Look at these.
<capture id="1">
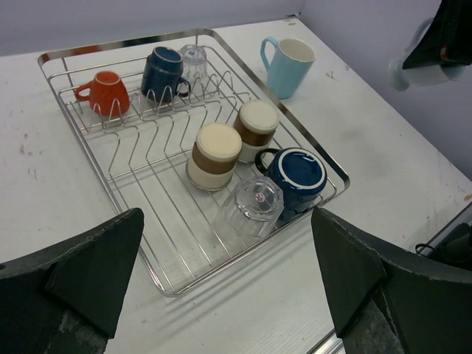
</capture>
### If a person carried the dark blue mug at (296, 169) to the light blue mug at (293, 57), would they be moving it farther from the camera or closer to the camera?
Farther.

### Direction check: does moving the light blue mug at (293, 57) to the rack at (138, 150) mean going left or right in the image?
Left.

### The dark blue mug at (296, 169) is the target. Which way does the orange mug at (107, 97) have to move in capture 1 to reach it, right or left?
Right.

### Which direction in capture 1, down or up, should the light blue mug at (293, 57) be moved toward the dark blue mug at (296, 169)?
Down.

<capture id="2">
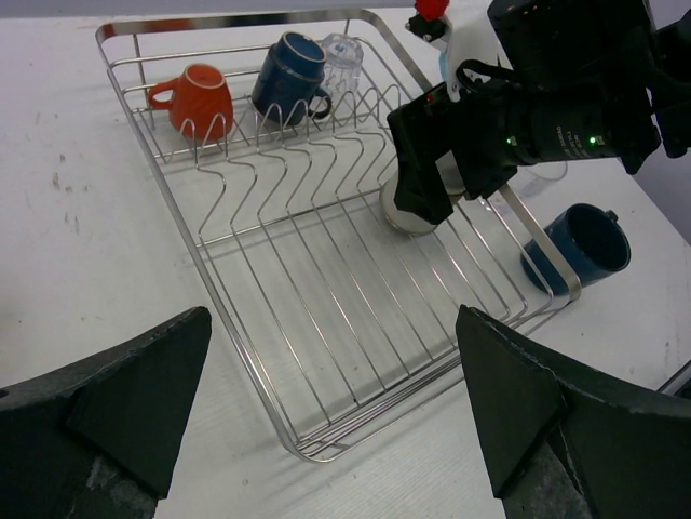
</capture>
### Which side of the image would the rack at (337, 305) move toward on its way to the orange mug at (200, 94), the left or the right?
Left.

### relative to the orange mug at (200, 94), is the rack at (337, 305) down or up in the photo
Down.

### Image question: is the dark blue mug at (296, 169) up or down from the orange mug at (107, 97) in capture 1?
Down.

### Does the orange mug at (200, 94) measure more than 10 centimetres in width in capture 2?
Nope.

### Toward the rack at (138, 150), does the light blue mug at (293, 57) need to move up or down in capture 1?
Down.

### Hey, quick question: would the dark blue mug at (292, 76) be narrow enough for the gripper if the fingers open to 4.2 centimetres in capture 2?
Nope.

